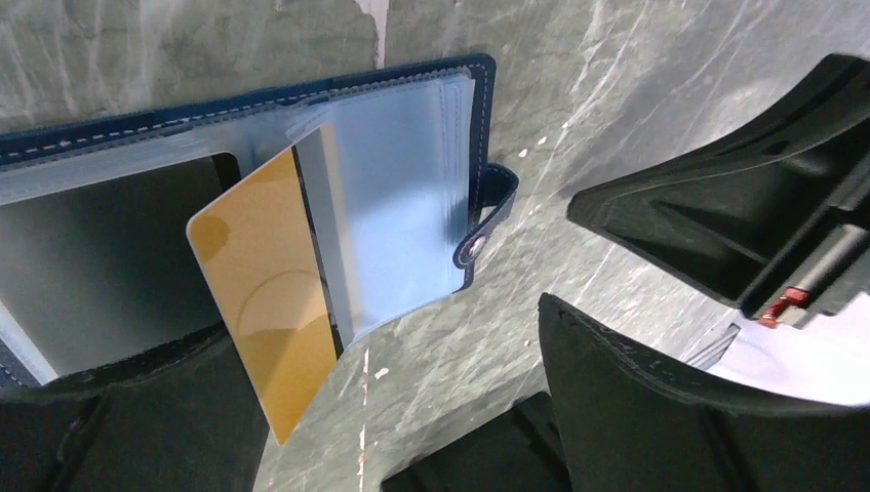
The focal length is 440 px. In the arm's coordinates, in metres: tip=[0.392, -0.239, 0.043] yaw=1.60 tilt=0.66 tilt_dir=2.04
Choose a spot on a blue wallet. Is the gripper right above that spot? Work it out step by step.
Blue wallet: at (397, 204)
Going straight down, the gripper lands at: (381, 264)
Error right in the picture: about 0.008 m
Error up in the picture: about 0.023 m
Picture right, in the arm's axes = (cos(yaw), sin(yaw)) = (cos(1.60), sin(1.60)) = (-0.029, 1.000)
Picture up, in the arm's axes = (-sin(yaw), cos(yaw)) = (-1.000, -0.029)
Move = error right * picture right + error up * picture up = 0.008 * (-0.029, 1.000) + 0.023 * (-1.000, -0.029) = (-0.023, 0.007) m
Goal = tip + move = (0.392, -0.239) + (-0.023, 0.007) = (0.369, -0.232) m
Length of the move = sqrt((-0.023)^2 + 0.007^2) = 0.024 m
Lined up (within 0.02 m)? 0.024 >= 0.02, so no
